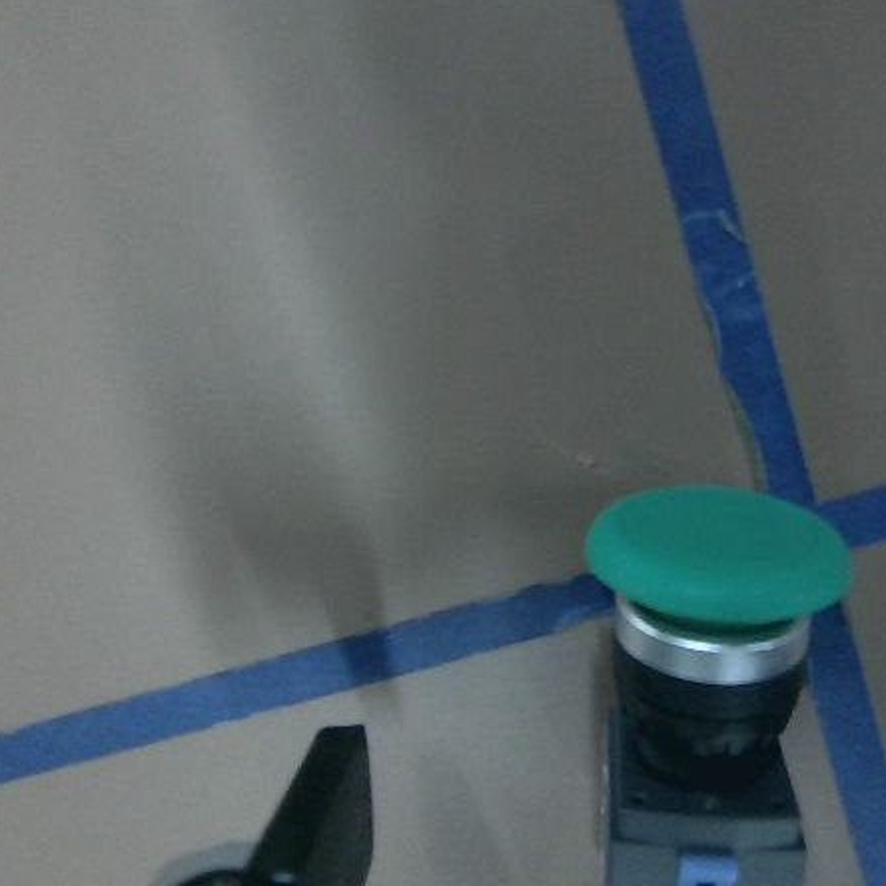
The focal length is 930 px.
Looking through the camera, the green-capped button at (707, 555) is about thirteen centimetres away.
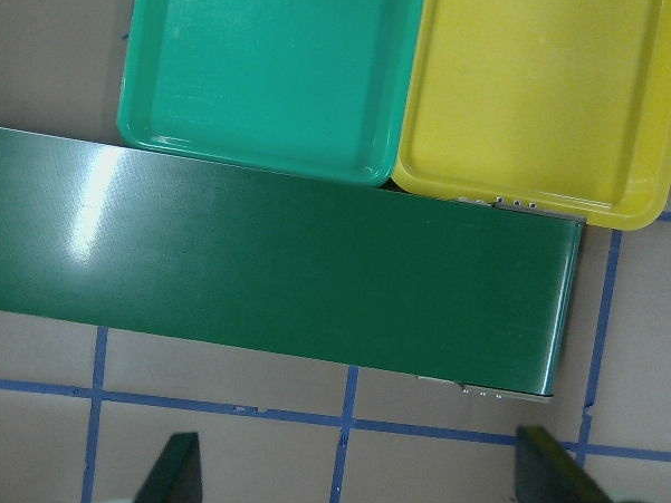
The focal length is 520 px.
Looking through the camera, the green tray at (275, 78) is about forty-eight centimetres away.
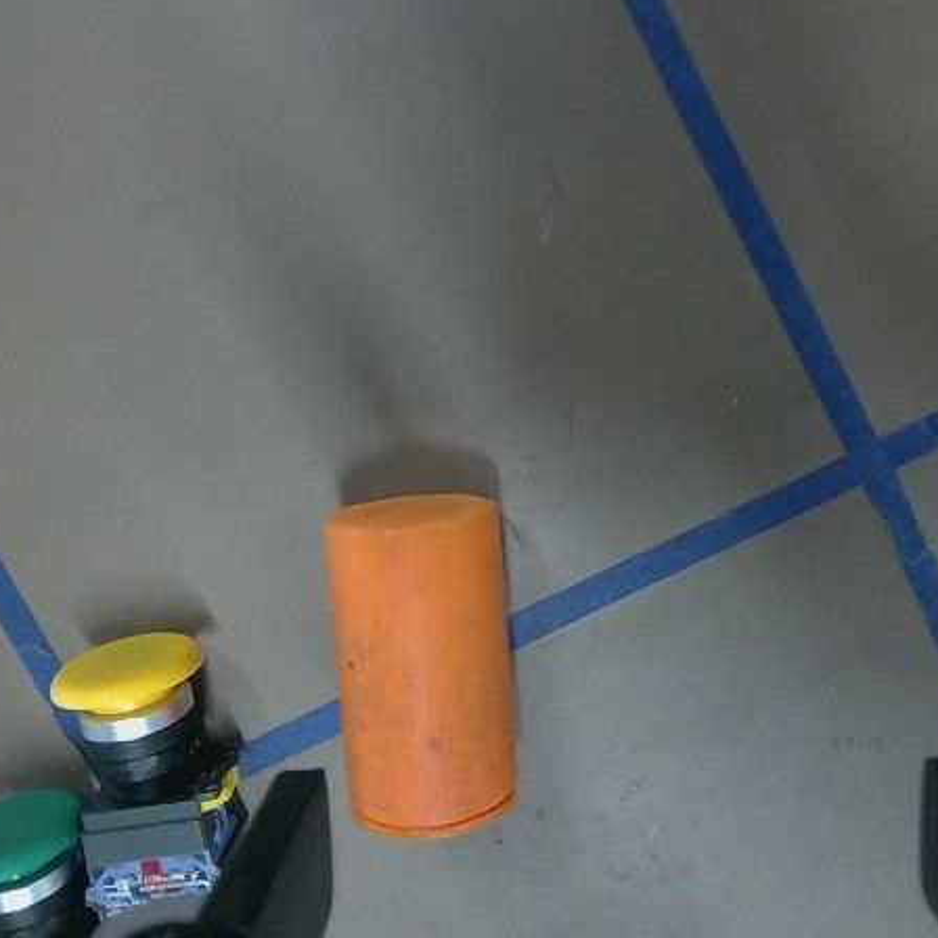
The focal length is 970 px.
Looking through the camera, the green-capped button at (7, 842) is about twenty-seven centimetres away.
